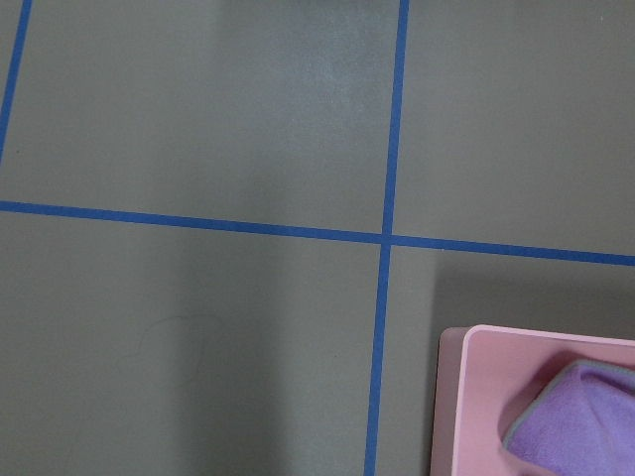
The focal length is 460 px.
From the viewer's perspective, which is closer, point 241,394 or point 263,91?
point 241,394

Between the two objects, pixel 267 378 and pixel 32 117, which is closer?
pixel 267 378

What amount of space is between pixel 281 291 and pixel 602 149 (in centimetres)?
35.9

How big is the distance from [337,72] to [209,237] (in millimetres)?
216

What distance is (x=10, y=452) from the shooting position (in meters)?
0.432

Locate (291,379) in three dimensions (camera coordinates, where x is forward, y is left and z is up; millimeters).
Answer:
(440, 26, -137)

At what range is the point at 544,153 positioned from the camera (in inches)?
18.50

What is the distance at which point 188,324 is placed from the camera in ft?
1.458

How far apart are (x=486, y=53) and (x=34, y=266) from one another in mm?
511

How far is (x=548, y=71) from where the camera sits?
0.481 metres

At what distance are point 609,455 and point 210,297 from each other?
37.2cm

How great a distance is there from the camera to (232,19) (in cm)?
48.7

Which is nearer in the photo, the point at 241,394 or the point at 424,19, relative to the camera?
the point at 241,394

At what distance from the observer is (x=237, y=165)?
46.7 cm

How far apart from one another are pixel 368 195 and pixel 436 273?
102mm

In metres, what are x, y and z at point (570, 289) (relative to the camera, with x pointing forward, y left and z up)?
(0.453, -0.248, -0.052)

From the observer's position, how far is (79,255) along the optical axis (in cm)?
45.4

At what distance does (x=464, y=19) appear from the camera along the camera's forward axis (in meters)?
0.488

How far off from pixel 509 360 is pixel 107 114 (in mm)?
473

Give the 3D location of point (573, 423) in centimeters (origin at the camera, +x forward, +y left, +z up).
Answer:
(39.0, -21.8, -16.0)

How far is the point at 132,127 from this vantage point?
0.472 m
